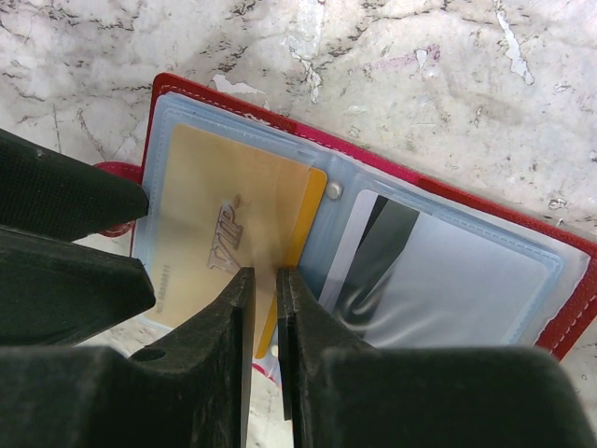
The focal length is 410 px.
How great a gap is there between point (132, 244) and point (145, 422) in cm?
13.3

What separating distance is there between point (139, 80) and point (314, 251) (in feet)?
0.32

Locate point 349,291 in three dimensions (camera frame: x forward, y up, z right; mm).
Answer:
(132, -22, 16)

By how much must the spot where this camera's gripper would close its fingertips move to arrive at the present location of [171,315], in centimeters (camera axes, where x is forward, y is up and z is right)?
(2.0, -1.9, -4.3)

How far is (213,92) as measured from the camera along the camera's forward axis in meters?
0.14

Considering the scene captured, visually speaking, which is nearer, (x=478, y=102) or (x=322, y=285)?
(x=478, y=102)

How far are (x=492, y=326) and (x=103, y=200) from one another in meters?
0.13

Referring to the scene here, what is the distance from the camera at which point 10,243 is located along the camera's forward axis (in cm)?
8.6

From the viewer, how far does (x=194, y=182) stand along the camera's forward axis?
145 mm

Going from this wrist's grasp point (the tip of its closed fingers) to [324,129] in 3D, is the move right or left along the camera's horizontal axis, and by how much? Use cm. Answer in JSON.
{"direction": "right", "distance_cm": 2.0}

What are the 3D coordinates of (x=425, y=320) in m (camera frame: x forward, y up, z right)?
(0.123, -0.029, 0.038)

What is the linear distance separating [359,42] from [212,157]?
6.0cm

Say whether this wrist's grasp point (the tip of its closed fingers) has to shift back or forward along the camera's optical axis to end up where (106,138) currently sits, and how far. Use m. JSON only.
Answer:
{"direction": "forward", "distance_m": 0.024}

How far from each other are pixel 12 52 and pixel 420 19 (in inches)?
7.13

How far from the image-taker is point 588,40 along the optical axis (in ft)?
0.33

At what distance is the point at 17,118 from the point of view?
0.19 metres

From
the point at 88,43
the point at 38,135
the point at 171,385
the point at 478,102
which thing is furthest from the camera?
the point at 38,135

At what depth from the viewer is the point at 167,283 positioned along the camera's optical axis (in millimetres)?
163

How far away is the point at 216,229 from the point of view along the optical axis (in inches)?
5.84

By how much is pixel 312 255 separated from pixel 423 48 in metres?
0.07

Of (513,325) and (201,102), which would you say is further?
(201,102)

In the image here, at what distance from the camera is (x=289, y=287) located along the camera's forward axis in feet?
0.39

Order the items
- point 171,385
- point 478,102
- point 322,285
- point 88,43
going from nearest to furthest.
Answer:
1. point 171,385
2. point 478,102
3. point 322,285
4. point 88,43

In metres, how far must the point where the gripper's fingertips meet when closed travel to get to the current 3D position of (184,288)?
0.04

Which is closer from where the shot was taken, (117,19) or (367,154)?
(367,154)

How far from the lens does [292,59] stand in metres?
0.13

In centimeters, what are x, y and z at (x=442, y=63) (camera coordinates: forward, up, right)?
(11.3, 4.4, 4.0)
